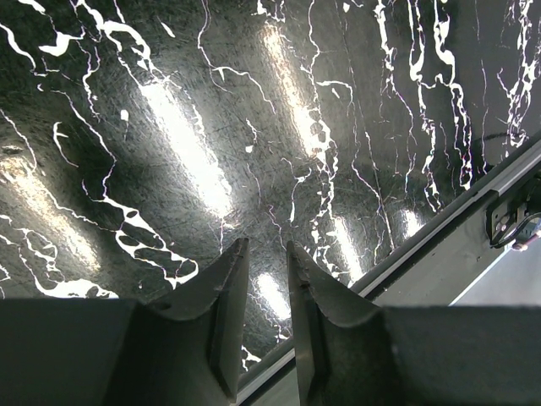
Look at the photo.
### What distance separates the surface at column 250, row 45 from the camera?
approx. 231 millimeters

### I'm trying to tell which is farther from the camera, the surface at column 494, row 15 or the surface at column 38, row 97.
the surface at column 494, row 15

### From where this photo was taken, how far away is the surface at column 332, row 298?
approx. 84 millimeters

